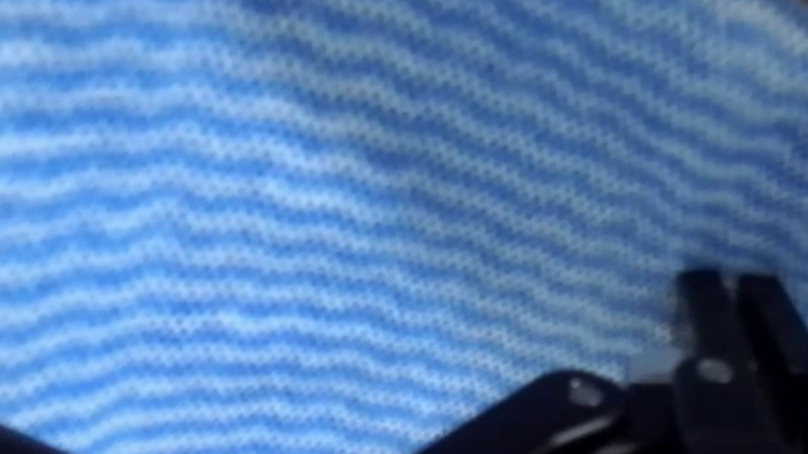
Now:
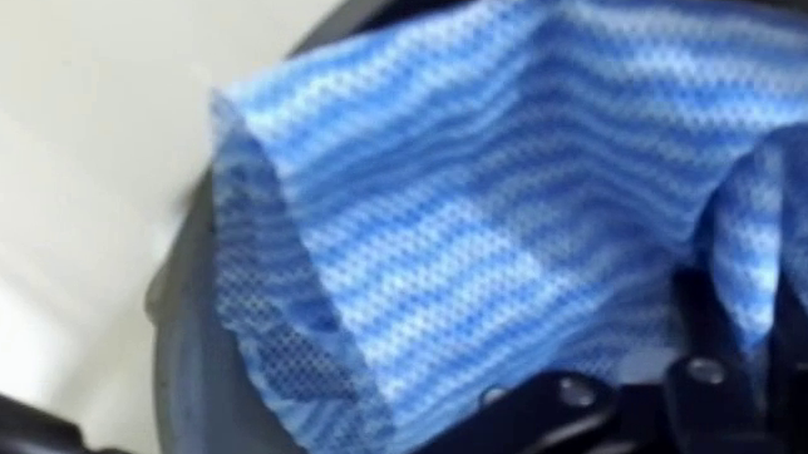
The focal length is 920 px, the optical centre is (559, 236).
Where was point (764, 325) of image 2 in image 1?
moved
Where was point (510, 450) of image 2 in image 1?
on the gripper
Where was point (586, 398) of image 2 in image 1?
on the gripper
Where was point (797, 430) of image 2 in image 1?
on the gripper
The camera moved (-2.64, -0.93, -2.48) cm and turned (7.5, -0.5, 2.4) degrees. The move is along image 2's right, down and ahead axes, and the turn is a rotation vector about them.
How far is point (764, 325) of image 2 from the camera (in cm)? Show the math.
Match in image 1: it moved, so can't triangulate
Estimated depth ≈ 14.6 cm
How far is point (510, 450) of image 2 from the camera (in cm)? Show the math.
Match in image 1: it moves with the camera, so can't triangulate
Estimated depth ≈ 10.7 cm
